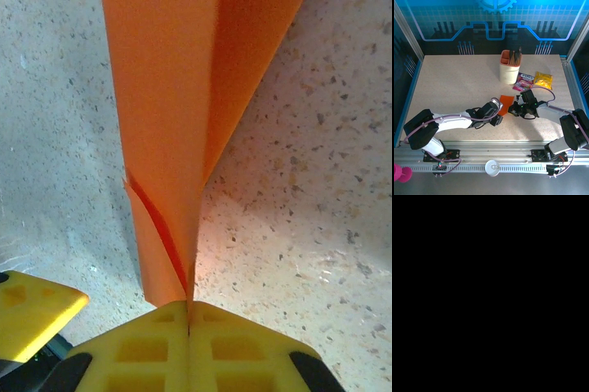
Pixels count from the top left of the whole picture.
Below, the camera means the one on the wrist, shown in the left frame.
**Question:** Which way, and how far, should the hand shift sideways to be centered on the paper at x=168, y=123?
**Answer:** Left 9 millimetres

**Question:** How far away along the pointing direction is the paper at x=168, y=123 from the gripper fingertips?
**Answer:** 68 millimetres

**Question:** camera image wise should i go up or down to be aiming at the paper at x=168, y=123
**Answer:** Up

